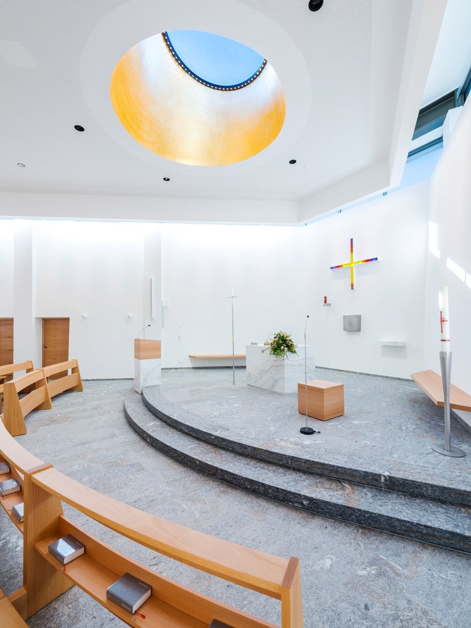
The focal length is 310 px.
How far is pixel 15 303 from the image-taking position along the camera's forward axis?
6.71 meters

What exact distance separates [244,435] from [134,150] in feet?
16.0

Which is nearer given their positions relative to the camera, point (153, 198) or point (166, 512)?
point (166, 512)

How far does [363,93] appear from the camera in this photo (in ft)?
13.1

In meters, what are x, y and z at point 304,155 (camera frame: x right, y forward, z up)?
(1.22, 5.41, 2.81)

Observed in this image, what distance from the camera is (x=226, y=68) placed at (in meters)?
5.80

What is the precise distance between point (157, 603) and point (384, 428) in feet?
9.06

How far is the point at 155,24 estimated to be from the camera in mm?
3135

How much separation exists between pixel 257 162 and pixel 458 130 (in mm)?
3078

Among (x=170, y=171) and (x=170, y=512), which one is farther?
(x=170, y=171)

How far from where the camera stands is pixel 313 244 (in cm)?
768

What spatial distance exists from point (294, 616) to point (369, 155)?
20.5 ft

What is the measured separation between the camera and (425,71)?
3.11 metres

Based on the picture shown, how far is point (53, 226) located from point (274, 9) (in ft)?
20.7

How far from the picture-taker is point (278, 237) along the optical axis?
7.89 metres

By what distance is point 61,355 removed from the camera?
24.2 feet

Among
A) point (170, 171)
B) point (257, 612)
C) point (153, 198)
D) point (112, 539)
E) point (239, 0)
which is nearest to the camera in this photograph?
point (257, 612)

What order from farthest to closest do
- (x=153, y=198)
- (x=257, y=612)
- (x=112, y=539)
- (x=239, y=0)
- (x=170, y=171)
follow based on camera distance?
(x=153, y=198)
(x=170, y=171)
(x=239, y=0)
(x=112, y=539)
(x=257, y=612)

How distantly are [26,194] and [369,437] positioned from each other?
7.72 m

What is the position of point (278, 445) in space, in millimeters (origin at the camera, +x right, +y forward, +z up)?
(383, 2744, -1184)

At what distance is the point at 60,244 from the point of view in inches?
283

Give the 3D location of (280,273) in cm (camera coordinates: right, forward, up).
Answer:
(115, 789, 105)
